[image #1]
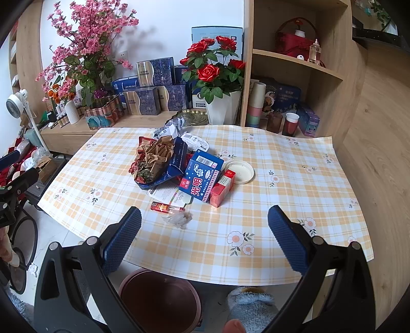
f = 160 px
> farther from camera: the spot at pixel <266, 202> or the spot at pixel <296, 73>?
It's the spot at pixel <296, 73>.
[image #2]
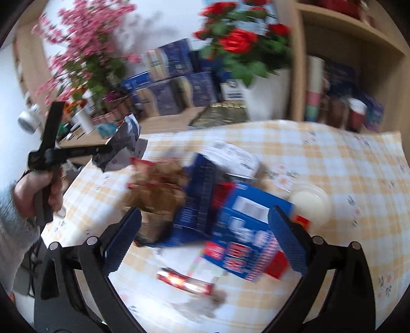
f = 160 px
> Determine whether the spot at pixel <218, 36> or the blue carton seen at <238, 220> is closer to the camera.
The blue carton seen at <238, 220> is closer to the camera.
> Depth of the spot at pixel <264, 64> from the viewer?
278 mm from the camera.
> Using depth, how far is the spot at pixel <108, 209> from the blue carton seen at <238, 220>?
Roughly 327 mm.
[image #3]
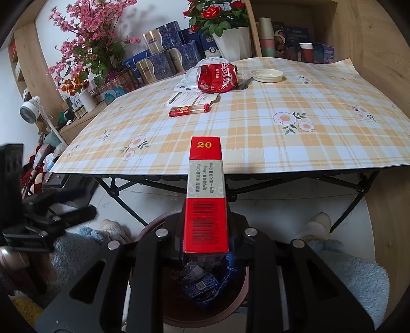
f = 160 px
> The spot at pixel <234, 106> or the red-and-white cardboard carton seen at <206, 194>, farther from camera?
It would be the spot at pixel <234, 106>.
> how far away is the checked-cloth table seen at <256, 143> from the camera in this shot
200 mm from the camera.
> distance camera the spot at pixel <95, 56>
The camera is 687 mm from the spot at pixel <95, 56>.
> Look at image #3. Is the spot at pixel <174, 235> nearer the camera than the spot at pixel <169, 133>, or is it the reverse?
The spot at pixel <174, 235> is closest.
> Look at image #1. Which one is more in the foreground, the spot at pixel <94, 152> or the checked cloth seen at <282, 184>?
Going with the checked cloth seen at <282, 184>.
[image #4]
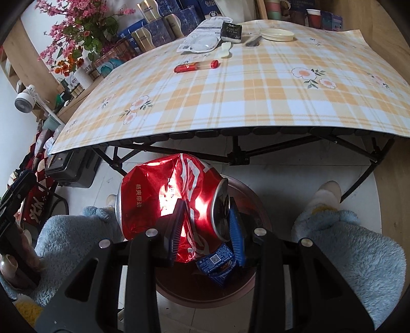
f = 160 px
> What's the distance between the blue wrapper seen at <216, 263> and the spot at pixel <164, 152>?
approx 275 mm
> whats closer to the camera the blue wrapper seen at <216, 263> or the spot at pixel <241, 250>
The spot at pixel <241, 250>, I think.
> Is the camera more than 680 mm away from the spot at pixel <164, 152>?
No
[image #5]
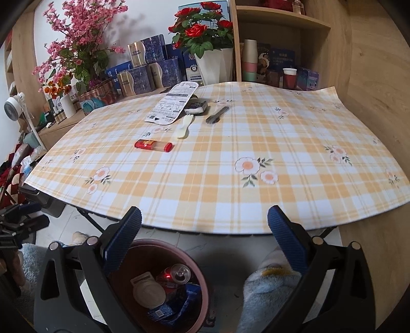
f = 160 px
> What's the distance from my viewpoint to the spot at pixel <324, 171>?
The camera is 208 mm from the spot at pixel <324, 171>.
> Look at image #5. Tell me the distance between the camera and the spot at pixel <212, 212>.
185 mm, roughly.
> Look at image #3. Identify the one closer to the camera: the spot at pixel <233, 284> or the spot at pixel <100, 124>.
The spot at pixel <233, 284> is nearer.
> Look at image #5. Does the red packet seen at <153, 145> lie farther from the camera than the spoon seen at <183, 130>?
No
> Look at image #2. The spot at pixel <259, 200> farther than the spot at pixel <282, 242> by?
I'd say 88 mm.
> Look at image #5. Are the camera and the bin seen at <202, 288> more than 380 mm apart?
No
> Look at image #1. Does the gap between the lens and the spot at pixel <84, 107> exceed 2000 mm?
No
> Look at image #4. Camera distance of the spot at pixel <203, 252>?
Its depth is about 106 mm.
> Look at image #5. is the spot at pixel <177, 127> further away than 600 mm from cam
No
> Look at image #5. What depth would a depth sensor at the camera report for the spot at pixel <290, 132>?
Approximately 296 mm.
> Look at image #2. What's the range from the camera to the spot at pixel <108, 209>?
That's 331 mm.
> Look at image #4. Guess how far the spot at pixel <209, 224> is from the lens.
Maybe 100 mm.
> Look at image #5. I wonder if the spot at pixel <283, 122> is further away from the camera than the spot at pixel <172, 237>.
No
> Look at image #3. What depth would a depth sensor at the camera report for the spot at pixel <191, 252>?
Estimated at 69 mm.
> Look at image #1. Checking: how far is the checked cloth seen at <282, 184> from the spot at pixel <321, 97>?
~563 mm
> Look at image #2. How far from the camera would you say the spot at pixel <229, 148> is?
I'd say 290 mm.
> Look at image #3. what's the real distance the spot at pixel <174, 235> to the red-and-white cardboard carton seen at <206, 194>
It comes to 30 mm.
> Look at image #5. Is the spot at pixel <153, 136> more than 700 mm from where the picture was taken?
No
